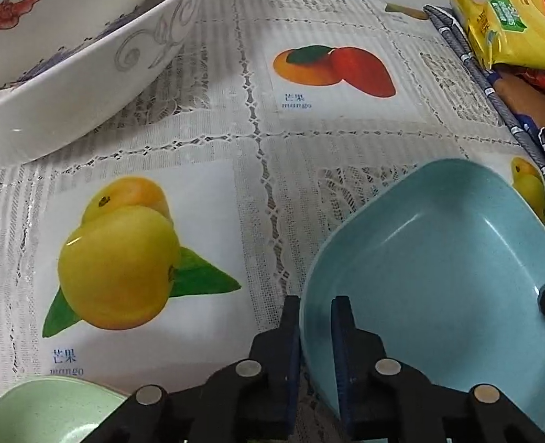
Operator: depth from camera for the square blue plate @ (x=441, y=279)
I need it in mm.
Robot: About 138 mm from the camera.
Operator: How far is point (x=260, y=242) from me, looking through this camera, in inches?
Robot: 5.3 in from the camera.
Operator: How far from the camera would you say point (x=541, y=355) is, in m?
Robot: Approximately 0.119 m.
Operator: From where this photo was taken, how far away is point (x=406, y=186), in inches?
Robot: It's 5.3 in away.
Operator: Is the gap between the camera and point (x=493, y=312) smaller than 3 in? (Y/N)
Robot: N
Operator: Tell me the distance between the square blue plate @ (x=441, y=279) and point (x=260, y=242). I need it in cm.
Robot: Estimated: 8.8 cm.
